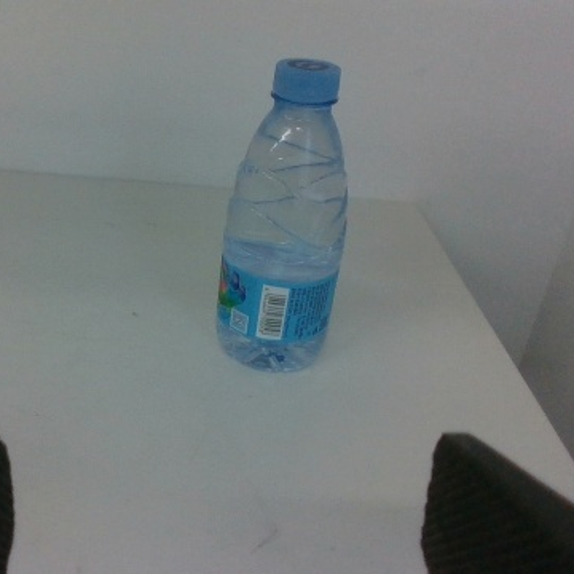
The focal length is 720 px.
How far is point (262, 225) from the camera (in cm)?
37.6
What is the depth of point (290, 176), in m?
0.363
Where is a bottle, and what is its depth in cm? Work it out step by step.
Location: (284, 236)
Opposite edges: (228, 205), (345, 224)
Size in the image = sqrt((345 - 228)**2 + (224 - 205)**2) = 119 px
Actual size ~ 6.2 cm
Distance = focal length * actual size / size in the image = 720 * 6.2 / 119 = 37.5 cm
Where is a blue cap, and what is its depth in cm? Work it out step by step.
Location: (305, 85)
Opposite edges: (273, 82), (338, 82)
Size in the image = 338 - 273 = 65 px
Actual size ~ 3.2 cm
Distance = focal length * actual size / size in the image = 720 * 3.2 / 65 = 35.4 cm
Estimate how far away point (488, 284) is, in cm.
69.7
